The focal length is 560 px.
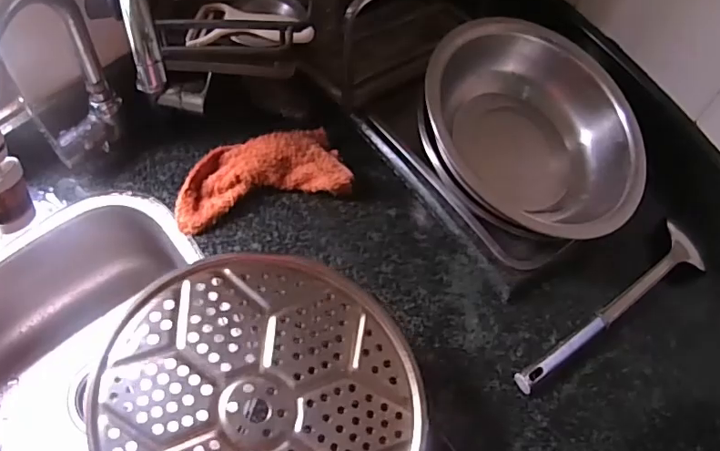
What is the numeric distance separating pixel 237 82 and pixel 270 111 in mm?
60

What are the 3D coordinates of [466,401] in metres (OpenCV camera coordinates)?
(0.111, 0.176, 0.544)

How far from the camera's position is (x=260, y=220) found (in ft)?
2.04

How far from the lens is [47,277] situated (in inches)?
26.02

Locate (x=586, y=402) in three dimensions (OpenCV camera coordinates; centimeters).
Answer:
(25.2, 18.3, 55.7)

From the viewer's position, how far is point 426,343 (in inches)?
22.60

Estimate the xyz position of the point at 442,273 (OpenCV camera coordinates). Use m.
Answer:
(0.091, 0.052, 0.613)

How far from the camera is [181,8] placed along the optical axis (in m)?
0.56

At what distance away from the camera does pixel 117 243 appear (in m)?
0.68

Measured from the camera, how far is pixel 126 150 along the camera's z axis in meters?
0.66

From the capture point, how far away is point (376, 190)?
26.08 inches

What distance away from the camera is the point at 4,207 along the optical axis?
0.41 m

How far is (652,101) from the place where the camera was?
767 millimetres
